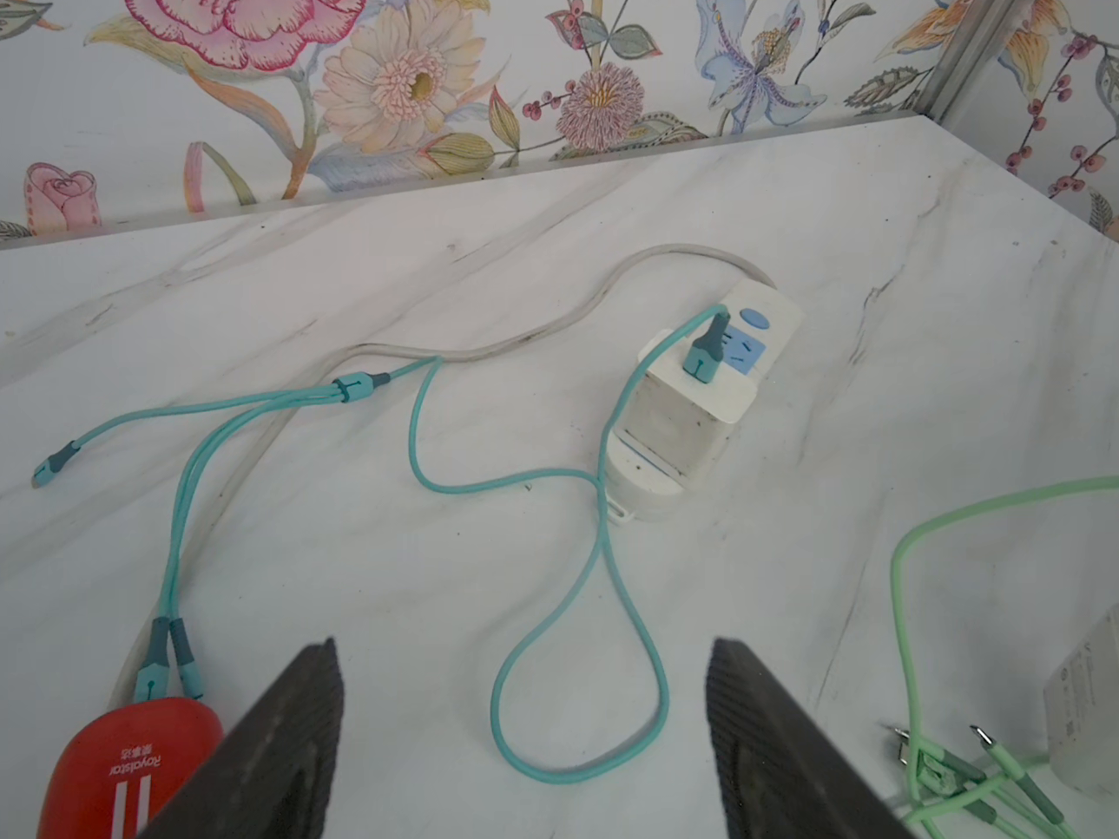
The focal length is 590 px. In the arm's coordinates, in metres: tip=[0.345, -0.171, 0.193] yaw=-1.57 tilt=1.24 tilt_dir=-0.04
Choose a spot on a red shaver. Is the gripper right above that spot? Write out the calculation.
Red shaver: at (125, 770)
Going straight down, the gripper lands at: (482, 837)
Gap right in the image ≈ -0.123 m
Gap up in the image ≈ 0.013 m
Image right, in the arm's axes = (cos(yaw), sin(yaw)) = (cos(-1.57), sin(-1.57)) = (0.001, -1.000)
Image up, in the arm's axes = (-sin(yaw), cos(yaw)) = (1.000, 0.001)
Move = gap right × image right + gap up × image up = -0.123 × (0.001, -1.000) + 0.013 × (1.000, 0.001) = (0.013, 0.123) m
Goal = tip + move = (0.345, -0.171) + (0.013, 0.123) = (0.358, -0.048) m
Length of the move = √(0.013² + 0.123²) = 0.124 m
Lined up (within 0.02 m)? 0.124 ≥ 0.02, so no
